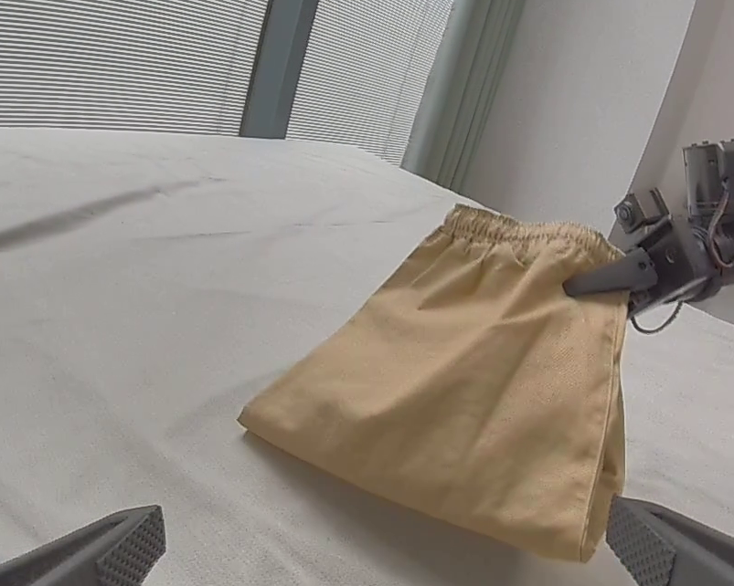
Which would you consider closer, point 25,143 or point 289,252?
point 289,252

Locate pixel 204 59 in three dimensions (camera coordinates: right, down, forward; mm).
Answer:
(-499, -708, 1302)

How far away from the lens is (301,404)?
32.1 cm

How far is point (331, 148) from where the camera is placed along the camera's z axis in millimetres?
1561

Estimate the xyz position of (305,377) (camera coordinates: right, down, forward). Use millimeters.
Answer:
(-45, 62, 341)

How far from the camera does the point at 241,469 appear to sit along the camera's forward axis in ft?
1.03

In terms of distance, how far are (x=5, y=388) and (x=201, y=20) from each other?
51.20 inches

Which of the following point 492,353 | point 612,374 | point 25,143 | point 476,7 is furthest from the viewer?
point 476,7

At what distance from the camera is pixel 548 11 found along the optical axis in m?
1.86

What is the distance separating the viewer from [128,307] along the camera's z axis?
433 millimetres

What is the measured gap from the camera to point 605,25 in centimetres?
173.9

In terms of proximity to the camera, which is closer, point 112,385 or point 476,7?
point 112,385

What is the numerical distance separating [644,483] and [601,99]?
1.92 m

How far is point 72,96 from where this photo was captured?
41.39 inches

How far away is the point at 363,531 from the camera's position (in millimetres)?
296

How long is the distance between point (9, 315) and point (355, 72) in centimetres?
156.0

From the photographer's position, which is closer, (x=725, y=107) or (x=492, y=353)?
(x=492, y=353)

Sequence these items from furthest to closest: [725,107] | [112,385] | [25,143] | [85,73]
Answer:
[725,107]
[85,73]
[25,143]
[112,385]

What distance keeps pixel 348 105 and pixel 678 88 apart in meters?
1.51

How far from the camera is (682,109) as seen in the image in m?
1.99

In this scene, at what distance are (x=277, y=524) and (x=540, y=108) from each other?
2158 mm

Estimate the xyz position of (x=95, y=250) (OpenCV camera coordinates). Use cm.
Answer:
(-31.7, -4.8, 50.6)

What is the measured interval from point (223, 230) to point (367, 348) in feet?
1.32
